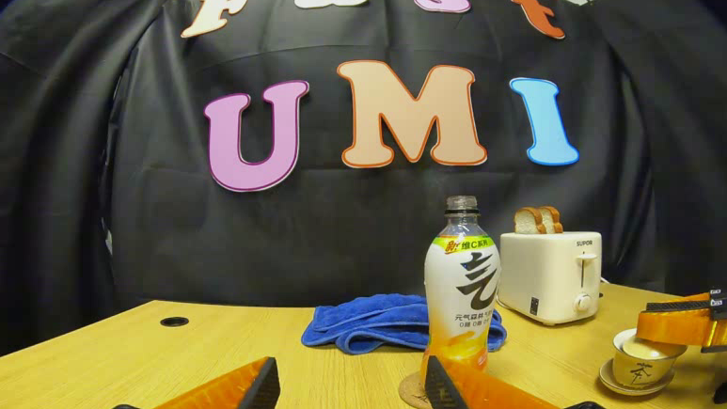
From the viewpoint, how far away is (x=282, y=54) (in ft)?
2.334

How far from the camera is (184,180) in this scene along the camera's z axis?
2.197 feet

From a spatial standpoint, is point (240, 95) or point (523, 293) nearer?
point (523, 293)

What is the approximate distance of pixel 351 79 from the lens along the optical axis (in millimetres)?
691

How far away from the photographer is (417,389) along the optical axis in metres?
0.243

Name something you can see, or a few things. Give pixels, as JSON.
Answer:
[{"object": "teacup", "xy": [640, 359]}]

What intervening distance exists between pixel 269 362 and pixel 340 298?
54.4cm

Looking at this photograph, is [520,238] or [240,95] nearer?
[520,238]

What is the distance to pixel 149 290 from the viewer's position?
2.028 ft

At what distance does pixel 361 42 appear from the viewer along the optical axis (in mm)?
707

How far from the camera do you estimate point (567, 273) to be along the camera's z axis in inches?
14.09

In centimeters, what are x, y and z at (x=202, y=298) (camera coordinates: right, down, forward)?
(-39.8, 25.7, 63.5)

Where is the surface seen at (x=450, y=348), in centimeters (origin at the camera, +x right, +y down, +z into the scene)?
(7.1, 12.9, 20.9)

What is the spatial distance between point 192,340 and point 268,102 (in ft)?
2.057

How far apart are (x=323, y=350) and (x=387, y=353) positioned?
0.089 m

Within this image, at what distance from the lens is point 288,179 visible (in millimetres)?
673

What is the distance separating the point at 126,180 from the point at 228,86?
399mm
